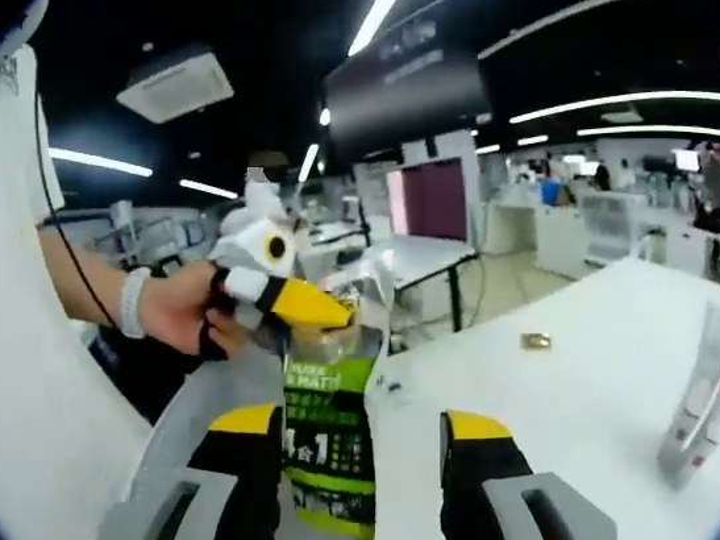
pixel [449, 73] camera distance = 47.5 cm
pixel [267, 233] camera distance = 25.5 cm
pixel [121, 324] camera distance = 19.2 cm
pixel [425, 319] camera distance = 213.0 cm
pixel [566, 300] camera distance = 56.2 cm
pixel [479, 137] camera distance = 452.6 cm
